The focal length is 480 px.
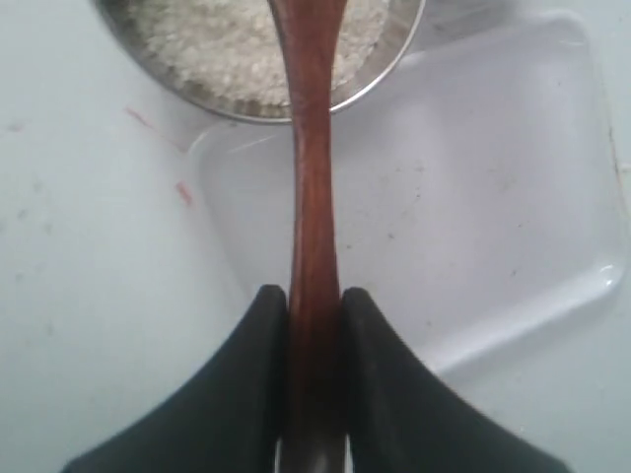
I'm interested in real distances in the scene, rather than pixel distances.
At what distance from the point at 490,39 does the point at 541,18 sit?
1.60 inches

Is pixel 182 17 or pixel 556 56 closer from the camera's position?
pixel 182 17

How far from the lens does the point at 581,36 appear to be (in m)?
0.32

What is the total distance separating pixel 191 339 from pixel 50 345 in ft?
0.23

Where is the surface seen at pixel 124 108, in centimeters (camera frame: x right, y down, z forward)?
(-9.7, -5.4, 25.1)

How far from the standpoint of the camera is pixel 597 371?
1.198 ft

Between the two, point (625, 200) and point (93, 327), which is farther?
point (625, 200)

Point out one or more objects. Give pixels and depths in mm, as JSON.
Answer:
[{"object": "steel bowl", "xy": [396, 58], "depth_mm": 214}, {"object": "dark reddish-brown wooden spoon", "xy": [311, 188], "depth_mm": 105}]

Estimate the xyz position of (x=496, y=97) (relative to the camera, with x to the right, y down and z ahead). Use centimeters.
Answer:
(11.5, -7.4, 30.9)

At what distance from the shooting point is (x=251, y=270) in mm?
278

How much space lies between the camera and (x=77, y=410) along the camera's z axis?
0.26m

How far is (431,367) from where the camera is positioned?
321mm

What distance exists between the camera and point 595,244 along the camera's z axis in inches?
13.69

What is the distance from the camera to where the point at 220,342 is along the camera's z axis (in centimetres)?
27.9

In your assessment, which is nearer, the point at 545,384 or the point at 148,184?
the point at 148,184

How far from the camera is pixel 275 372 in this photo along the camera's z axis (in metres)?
0.09

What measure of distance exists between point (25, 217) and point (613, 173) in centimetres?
36.9

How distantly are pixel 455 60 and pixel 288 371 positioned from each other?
251 mm
